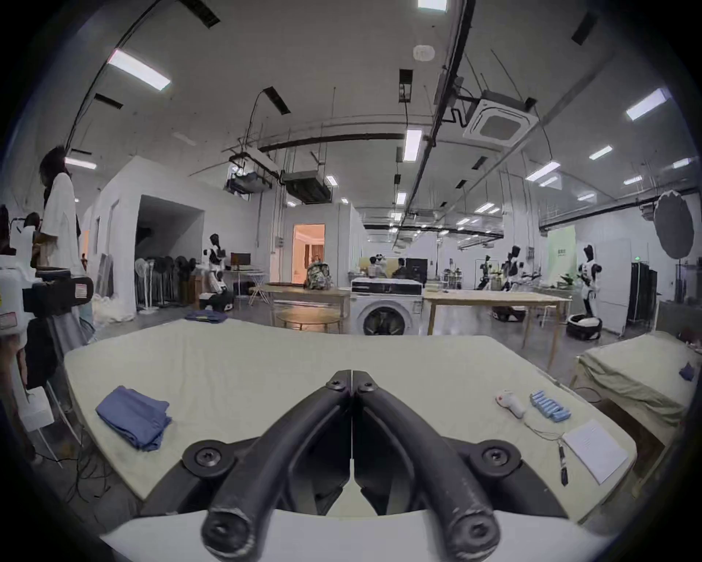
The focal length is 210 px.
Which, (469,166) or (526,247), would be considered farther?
(469,166)

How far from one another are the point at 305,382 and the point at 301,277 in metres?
6.77

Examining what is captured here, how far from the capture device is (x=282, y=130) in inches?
203.26

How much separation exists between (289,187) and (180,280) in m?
3.92

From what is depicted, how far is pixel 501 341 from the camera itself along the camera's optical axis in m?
2.47

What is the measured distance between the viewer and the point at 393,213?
8.52 metres

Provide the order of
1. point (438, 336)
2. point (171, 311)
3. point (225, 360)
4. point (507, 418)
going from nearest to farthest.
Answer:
point (507, 418), point (225, 360), point (438, 336), point (171, 311)

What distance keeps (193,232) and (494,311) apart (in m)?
7.51

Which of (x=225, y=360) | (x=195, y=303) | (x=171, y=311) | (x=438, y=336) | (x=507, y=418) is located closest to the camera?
(x=507, y=418)

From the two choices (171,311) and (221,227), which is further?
(221,227)

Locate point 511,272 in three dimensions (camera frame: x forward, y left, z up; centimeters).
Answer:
(348.0, -332.7, 17.4)

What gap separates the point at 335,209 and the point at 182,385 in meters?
6.77

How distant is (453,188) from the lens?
796.9cm

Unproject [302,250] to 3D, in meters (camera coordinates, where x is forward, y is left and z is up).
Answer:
(7.116, 1.694, 1.065)

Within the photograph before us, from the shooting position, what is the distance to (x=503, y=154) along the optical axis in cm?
497.5

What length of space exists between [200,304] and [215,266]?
83.5 centimetres

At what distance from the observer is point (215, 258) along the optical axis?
138.80 inches

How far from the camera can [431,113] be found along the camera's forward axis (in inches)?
163.71

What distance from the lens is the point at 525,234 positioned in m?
4.91

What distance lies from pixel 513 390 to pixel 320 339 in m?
0.95

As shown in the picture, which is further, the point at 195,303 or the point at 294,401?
the point at 195,303

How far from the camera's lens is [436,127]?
2.99 m

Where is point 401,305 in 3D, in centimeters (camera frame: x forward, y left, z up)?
(164.8, -40.9, -19.6)
